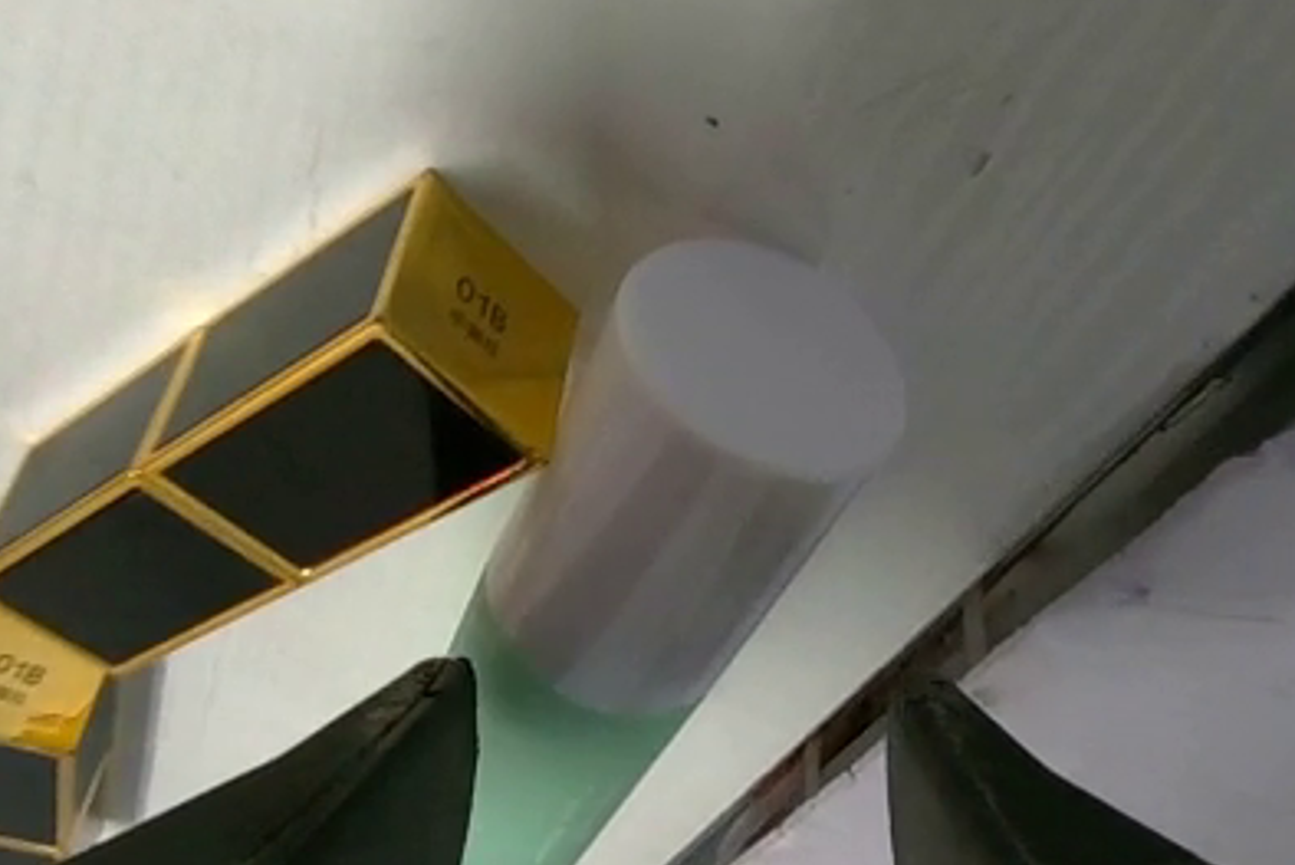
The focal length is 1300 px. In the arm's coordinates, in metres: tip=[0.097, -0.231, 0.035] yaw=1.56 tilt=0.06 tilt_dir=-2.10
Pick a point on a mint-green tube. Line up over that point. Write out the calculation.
Mint-green tube: at (662, 518)
Where the gripper would land: (674, 693)
Gap right in the image ≈ 0.001 m
Gap up in the image ≈ 0.035 m
Image right, in the arm's axes = (cos(yaw), sin(yaw)) = (cos(1.56), sin(1.56)) = (0.011, 1.000)
Image up, in the arm's axes = (-sin(yaw), cos(yaw)) = (-1.000, 0.011)
Move = gap right × image right + gap up × image up = 0.001 × (0.011, 1.000) + 0.035 × (-1.000, 0.011) = (-0.035, 0.001) m
Target = tip + move = (0.097, -0.231) + (-0.035, 0.001) = (0.062, -0.230) m
Length of the move = √((-0.035)² + 0.001²) = 0.035 m
Lined up already (within 0.02 m)? 0.035 ≥ 0.02, so no
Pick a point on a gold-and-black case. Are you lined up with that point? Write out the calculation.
Gold-and-black case: at (300, 422)
Where the gripper would land: (674, 693)
Gap right in the image ≈ -0.034 m
Gap up in the image ≈ 0.039 m
Image right, in the arm's axes = (cos(yaw), sin(yaw)) = (cos(1.56), sin(1.56)) = (0.011, 1.000)
Image up, in the arm's axes = (-sin(yaw), cos(yaw)) = (-1.000, 0.011)
Move = gap right × image right + gap up × image up = -0.034 × (0.011, 1.000) + 0.039 × (-1.000, 0.011) = (-0.039, -0.034) m
Target = tip + move = (0.097, -0.231) + (-0.039, -0.034) = (0.058, -0.265) m
Length of the move = √((-0.039)² + (-0.034)²) = 0.052 m
Lined up (within 0.02 m)? 0.052 ≥ 0.02, so no
